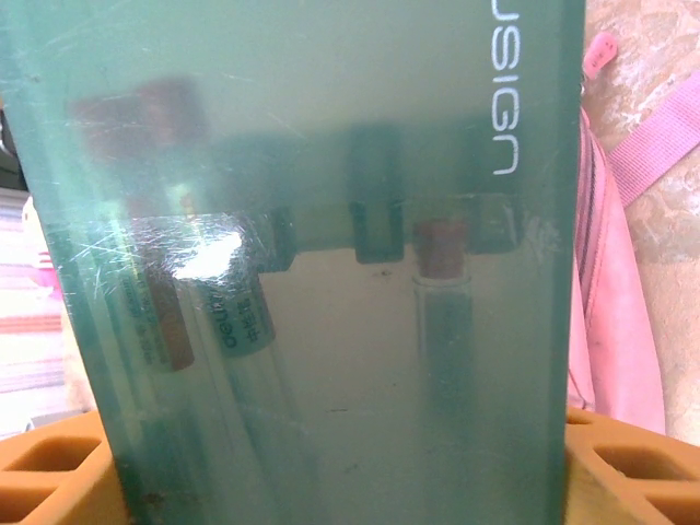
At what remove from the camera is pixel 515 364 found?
0.191 feet

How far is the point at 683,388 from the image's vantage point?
195 mm

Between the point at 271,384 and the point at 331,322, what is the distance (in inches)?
0.49

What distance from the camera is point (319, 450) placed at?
0.06 meters

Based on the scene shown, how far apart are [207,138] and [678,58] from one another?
0.805 feet

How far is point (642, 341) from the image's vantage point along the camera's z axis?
206mm

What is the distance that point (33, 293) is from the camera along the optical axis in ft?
2.72

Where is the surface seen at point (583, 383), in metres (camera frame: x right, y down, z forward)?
(0.123, 0.064, 0.222)

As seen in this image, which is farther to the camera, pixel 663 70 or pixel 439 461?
pixel 663 70

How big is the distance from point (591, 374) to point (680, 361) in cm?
3.9

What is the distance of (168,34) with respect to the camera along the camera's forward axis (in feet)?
0.16

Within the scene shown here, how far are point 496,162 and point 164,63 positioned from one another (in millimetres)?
40

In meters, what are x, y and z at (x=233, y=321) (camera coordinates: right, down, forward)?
(-0.015, 0.008, 0.057)

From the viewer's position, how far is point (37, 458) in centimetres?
6.5

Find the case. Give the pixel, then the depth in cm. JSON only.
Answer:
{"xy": [329, 275], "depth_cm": 5.5}

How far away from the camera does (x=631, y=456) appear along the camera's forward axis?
65mm

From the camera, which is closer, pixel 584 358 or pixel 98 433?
pixel 98 433

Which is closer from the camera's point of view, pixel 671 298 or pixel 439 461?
pixel 439 461
